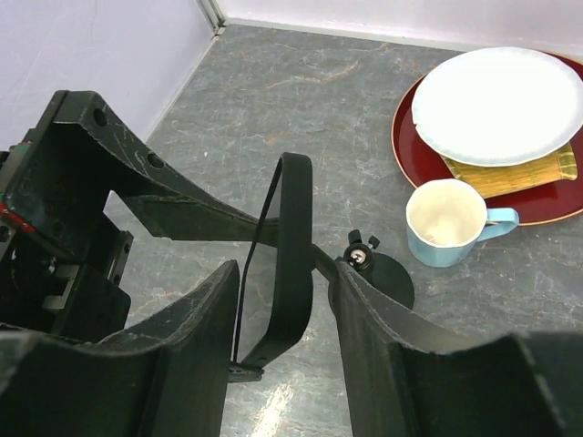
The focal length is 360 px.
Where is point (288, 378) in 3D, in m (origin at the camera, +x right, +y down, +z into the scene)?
(-0.002, 0.209, 0.466)

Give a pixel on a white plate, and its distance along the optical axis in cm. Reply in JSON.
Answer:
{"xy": [501, 105], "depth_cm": 50.4}

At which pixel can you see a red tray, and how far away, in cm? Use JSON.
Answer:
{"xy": [410, 150], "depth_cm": 54.4}

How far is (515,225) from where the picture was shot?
388mm

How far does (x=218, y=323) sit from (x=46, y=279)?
9.6 centimetres

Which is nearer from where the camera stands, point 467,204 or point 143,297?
point 467,204

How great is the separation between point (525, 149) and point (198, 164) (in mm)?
516

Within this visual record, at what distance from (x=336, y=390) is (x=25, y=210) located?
41.3 cm

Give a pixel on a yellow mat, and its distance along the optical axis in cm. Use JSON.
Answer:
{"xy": [519, 173], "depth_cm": 46.2}

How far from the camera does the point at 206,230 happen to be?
0.683 feet

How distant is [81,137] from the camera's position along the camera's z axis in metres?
0.151

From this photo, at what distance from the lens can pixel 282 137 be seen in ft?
2.078

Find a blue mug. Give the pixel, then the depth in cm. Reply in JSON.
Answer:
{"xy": [448, 223], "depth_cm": 38.2}

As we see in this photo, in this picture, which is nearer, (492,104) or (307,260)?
(307,260)

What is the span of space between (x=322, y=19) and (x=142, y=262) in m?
0.584

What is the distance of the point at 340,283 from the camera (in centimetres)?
12.8

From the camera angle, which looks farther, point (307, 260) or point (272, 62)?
point (272, 62)

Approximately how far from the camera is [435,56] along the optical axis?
0.613m

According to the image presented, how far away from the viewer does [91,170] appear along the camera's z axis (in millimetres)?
167

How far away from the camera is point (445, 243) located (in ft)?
1.227

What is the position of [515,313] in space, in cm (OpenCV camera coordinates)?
(27.2, 11.4, 42.5)

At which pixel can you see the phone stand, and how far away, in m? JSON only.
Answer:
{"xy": [364, 259], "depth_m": 0.325}
